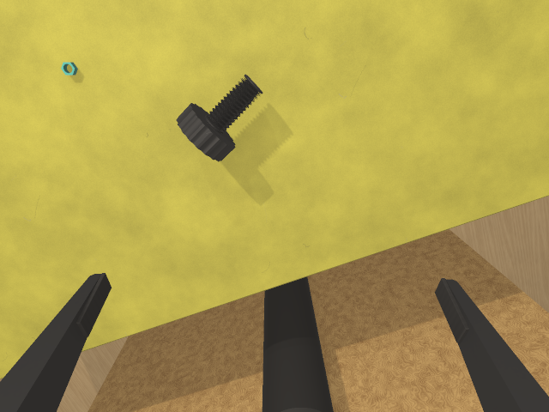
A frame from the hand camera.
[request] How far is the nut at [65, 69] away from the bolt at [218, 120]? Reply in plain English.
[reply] ~134 millimeters
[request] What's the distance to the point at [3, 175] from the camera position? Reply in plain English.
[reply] It's about 312 millimeters away.
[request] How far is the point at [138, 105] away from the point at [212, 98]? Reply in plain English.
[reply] Somewhere around 63 millimeters.
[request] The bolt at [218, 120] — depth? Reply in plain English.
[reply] Looks like 267 millimeters.
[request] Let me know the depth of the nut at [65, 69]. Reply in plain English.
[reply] The nut at [65, 69] sits about 279 millimeters away.
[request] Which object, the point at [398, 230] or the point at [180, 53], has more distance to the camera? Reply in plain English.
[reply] The point at [398, 230] lies farther out.
